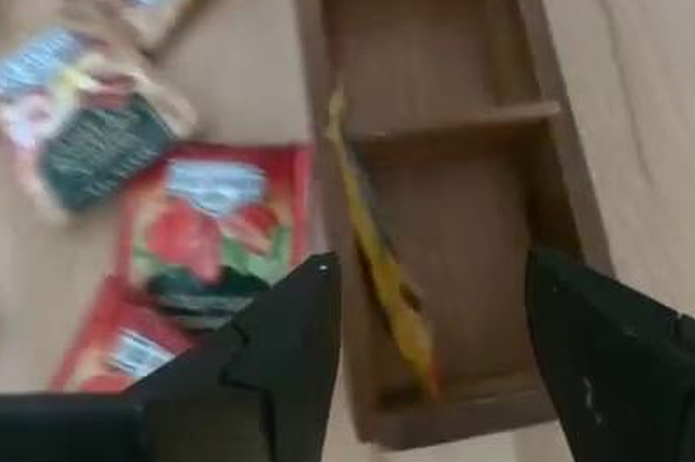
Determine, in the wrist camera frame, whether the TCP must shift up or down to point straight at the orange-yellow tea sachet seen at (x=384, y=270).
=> down
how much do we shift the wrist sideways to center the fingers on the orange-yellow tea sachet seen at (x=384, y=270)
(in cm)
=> left: 0.8 centimeters
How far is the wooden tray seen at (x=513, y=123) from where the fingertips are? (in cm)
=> 7.9 centimeters
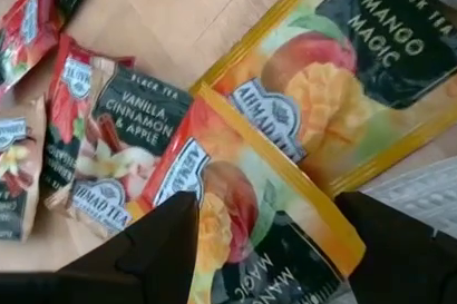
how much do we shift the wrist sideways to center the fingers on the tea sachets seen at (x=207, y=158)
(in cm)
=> left: 1.9 centimeters
